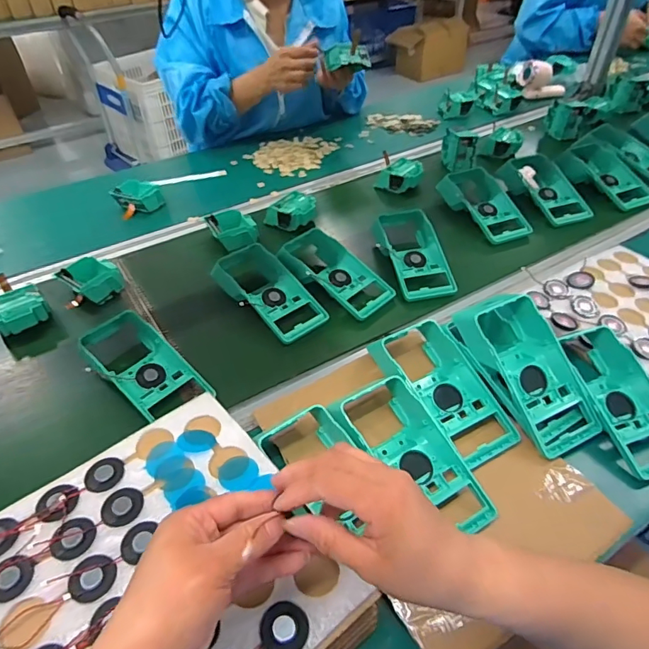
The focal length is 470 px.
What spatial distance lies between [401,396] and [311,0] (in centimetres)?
100.9

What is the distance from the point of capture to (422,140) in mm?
1184

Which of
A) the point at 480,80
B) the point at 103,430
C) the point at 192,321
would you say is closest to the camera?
the point at 103,430

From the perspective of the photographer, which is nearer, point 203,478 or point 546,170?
point 203,478

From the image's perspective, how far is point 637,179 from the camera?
38.93 inches

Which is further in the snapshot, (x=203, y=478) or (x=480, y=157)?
(x=480, y=157)

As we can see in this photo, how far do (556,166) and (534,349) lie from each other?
1.873 ft

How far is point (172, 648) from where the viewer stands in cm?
21.8

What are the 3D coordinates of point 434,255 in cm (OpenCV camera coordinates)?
(17.2, -10.5, 76.9)

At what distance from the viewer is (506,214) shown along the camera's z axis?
0.87 m

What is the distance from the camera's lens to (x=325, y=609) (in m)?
0.33

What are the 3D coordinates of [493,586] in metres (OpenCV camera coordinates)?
(0.098, 0.155, 0.269)

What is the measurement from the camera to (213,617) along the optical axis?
236mm

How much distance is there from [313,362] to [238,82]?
75.6 centimetres

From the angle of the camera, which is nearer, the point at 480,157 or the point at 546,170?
the point at 546,170

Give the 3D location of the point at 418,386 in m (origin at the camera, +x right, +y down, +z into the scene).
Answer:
(0.111, 0.077, 0.567)

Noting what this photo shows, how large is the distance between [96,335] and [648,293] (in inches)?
30.19

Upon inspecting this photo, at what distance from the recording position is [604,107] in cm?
124.4

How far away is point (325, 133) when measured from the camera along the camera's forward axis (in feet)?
4.22

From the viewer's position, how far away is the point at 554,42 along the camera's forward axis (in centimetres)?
166.7

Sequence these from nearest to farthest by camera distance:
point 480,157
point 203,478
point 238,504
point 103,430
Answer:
point 238,504
point 203,478
point 103,430
point 480,157

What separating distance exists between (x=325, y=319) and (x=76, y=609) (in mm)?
453

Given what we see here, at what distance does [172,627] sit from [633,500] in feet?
1.57
